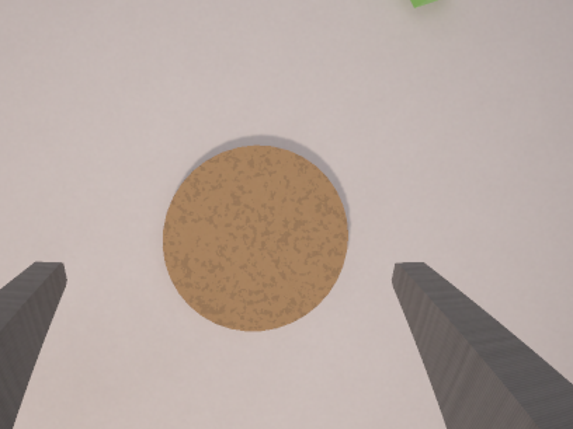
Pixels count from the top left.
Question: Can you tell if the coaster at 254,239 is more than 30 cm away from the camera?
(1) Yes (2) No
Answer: (2) No

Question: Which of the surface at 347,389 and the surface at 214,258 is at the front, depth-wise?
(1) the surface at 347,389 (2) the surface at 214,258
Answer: (2) the surface at 214,258

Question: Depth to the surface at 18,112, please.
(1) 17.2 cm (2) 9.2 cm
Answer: (1) 17.2 cm

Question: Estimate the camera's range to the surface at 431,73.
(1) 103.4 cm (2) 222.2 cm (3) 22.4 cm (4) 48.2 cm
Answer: (3) 22.4 cm

